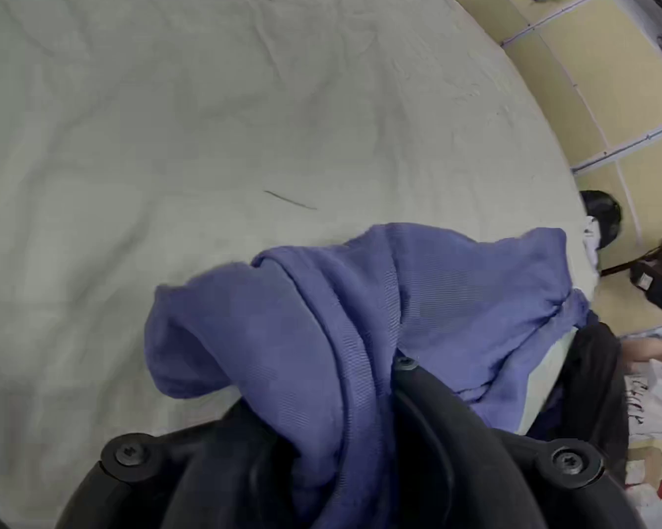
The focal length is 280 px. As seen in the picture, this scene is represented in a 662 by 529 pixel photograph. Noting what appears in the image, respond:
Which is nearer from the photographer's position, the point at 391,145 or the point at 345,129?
the point at 345,129

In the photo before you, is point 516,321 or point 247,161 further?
point 516,321

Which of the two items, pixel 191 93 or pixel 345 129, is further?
pixel 345 129

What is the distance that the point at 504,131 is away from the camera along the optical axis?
0.38 metres

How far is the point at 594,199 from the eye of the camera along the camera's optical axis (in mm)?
900

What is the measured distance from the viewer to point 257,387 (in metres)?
0.07

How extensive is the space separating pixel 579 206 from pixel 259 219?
3.902 ft

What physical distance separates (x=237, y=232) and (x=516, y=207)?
0.35 metres

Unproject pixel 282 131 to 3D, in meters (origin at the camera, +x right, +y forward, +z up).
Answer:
(-0.028, 0.143, 0.073)

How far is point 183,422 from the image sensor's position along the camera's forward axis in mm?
93

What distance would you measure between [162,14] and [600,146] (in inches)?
71.62

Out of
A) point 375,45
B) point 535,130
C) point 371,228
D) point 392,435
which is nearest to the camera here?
point 392,435

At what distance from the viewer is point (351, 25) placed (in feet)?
0.67

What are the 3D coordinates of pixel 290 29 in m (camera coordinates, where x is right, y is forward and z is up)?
(-0.035, 0.160, 0.175)

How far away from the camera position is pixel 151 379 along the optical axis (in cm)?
9.0

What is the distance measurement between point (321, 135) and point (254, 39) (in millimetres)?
86

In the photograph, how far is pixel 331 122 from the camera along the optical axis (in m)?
0.16

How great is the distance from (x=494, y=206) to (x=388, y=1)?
13.28 inches

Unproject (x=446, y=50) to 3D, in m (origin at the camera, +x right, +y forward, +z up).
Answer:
(0.187, 0.340, 0.350)

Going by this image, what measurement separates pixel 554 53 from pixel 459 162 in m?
1.81

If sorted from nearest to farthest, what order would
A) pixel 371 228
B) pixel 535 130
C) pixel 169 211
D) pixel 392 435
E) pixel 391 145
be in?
pixel 392 435
pixel 169 211
pixel 371 228
pixel 391 145
pixel 535 130

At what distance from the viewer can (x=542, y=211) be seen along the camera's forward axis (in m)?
0.40

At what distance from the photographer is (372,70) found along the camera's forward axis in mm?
204
